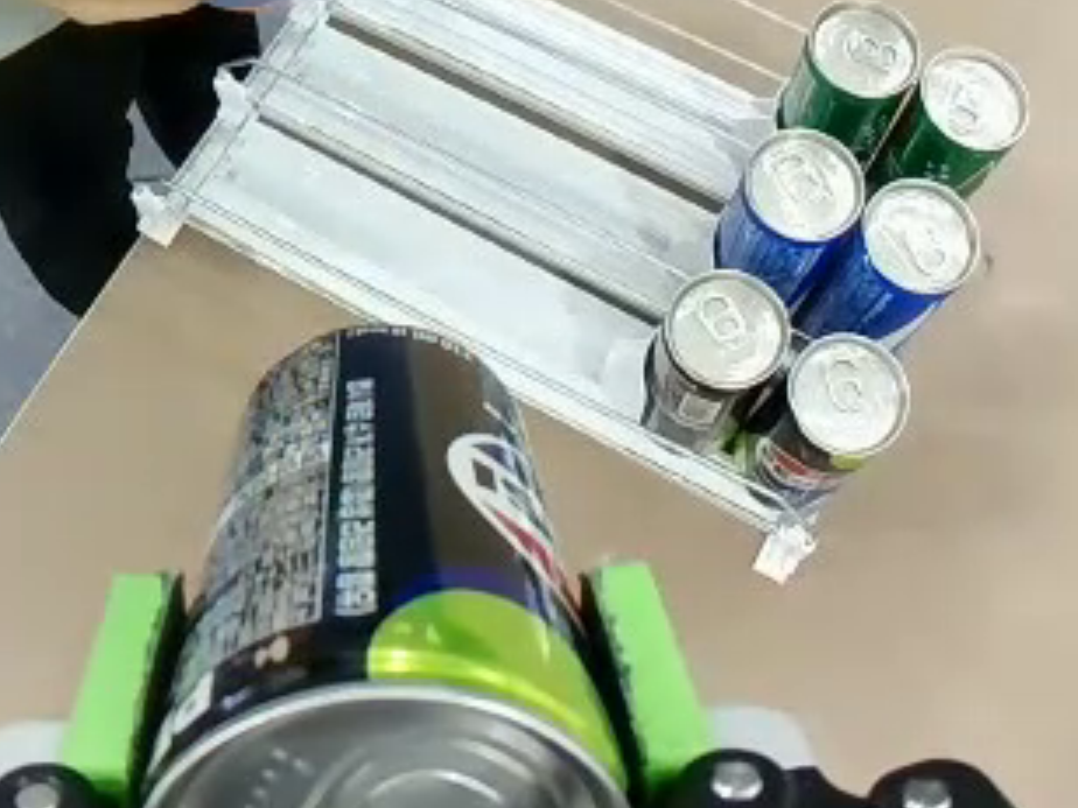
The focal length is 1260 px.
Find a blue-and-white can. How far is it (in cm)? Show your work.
Location: (799, 194)
Opposite edges: (757, 273), (832, 138)
Size in pixels = √((832 - 757)² + (273 - 138)²) = 154 px
Actual size ≈ 6.6 cm
Distance from the camera = focal length × actual size / size in pixels = 1260 × 6.6 / 154 = 54.0 cm
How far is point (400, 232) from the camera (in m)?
0.654
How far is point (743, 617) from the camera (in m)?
0.571
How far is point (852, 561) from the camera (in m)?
0.577
